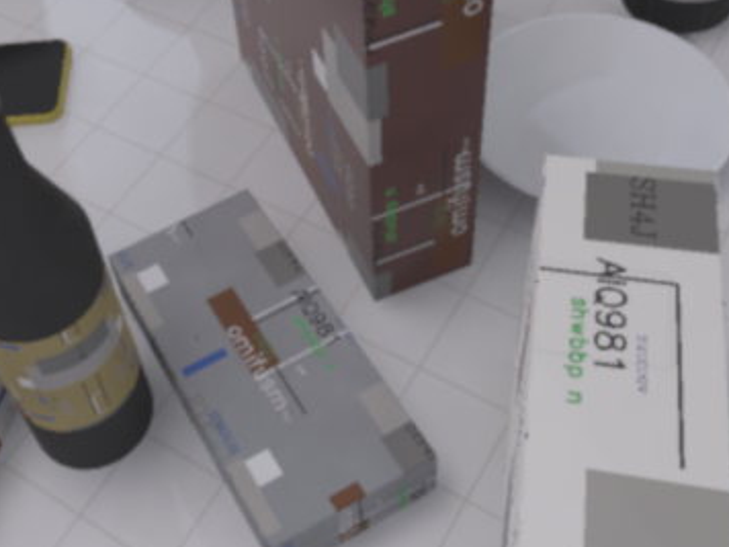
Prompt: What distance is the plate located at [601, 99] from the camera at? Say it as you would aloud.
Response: Twenty-five inches.

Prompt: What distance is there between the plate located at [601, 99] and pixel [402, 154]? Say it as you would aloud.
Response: Eight inches.

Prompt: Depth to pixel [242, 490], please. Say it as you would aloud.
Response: Eighteen inches.

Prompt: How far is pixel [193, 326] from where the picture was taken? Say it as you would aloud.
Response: Twenty inches.

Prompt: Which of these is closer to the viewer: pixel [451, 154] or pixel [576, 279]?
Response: Pixel [576, 279].

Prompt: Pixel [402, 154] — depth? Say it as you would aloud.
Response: Nineteen inches.

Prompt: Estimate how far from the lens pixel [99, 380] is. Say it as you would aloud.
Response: Eighteen inches.

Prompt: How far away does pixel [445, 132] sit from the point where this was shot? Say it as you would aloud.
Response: Nineteen inches.

